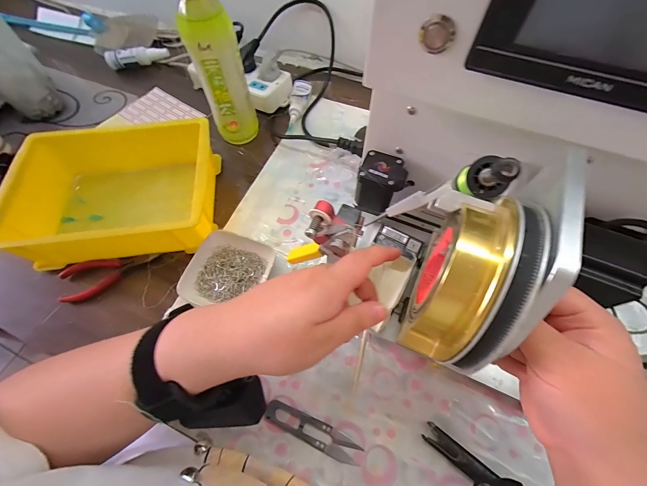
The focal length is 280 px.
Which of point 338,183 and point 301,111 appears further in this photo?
point 301,111

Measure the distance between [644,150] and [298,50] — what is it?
520 millimetres

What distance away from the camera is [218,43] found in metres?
0.339

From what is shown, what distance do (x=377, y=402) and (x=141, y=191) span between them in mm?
502

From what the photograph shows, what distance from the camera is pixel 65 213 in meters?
0.418

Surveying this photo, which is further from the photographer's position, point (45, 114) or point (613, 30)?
point (45, 114)

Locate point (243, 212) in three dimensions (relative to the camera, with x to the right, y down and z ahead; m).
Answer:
(-0.118, -0.045, 0.409)

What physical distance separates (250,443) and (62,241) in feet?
0.985

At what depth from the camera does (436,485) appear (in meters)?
0.263

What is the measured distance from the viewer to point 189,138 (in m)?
0.455

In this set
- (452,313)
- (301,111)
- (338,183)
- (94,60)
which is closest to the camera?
(452,313)

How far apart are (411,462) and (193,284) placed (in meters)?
0.304

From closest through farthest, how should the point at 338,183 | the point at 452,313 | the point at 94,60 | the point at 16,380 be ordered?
the point at 452,313
the point at 16,380
the point at 338,183
the point at 94,60

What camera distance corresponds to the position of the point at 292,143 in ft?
1.540

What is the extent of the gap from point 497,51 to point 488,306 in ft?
0.486

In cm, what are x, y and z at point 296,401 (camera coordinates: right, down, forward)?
(-2.8, 16.7, 29.4)

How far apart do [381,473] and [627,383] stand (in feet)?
0.717

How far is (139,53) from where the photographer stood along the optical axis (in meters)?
0.550

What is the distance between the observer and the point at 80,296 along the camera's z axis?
34.4cm

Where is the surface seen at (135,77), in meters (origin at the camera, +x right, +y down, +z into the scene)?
(-0.403, -0.355, 0.597)

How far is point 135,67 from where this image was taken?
580 mm

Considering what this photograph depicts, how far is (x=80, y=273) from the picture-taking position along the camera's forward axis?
366mm

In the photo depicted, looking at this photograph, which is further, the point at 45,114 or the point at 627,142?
the point at 45,114
